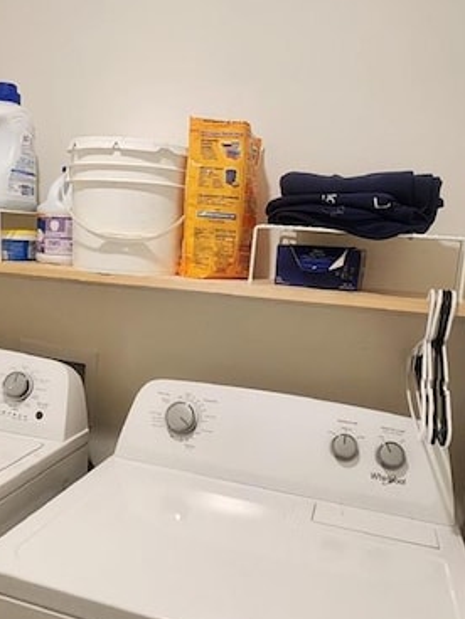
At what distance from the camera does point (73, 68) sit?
1.60 metres

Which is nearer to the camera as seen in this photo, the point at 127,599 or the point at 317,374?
the point at 127,599

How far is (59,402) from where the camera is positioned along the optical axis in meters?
1.36

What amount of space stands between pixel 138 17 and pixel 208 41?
0.65 ft

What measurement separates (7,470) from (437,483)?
825mm

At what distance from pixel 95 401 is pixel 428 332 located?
89cm

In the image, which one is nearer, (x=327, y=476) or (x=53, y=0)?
(x=327, y=476)

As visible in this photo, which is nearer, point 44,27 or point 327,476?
point 327,476

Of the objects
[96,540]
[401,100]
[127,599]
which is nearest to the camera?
[127,599]

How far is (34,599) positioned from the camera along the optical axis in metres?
0.79

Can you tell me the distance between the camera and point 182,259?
1299mm

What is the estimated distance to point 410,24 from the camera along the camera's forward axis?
1.43 metres

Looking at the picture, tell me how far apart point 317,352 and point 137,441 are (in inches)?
19.5

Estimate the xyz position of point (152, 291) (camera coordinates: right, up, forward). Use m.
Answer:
(-0.21, 0.04, 1.56)

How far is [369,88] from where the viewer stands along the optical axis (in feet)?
4.76

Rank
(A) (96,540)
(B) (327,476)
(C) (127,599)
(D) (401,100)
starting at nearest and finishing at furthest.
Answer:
(C) (127,599)
(A) (96,540)
(B) (327,476)
(D) (401,100)

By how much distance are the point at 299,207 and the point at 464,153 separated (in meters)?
0.43

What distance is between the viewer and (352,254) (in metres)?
1.29

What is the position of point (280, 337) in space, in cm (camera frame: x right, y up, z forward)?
(11, -7, 152)

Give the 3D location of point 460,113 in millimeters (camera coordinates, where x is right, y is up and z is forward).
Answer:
(486, 421, 1417)

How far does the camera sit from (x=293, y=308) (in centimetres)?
150

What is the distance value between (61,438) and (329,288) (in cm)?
67

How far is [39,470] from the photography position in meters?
1.22
